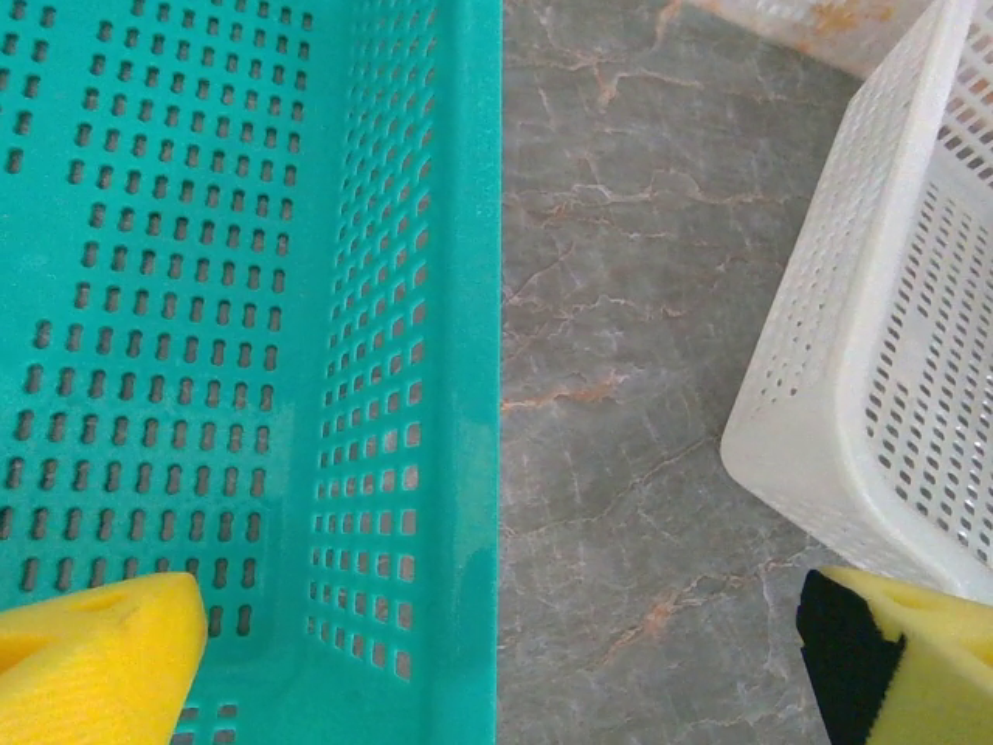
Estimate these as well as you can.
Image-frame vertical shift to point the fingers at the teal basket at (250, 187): up
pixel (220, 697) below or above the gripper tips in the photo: below
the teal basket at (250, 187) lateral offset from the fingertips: left: 95 millimeters
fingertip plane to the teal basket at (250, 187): 170 millimeters
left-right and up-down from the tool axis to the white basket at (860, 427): right: 108 millimeters, then down: 21 millimeters
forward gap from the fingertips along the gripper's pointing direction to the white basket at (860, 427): 88 millimeters
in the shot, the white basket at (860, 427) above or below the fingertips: above
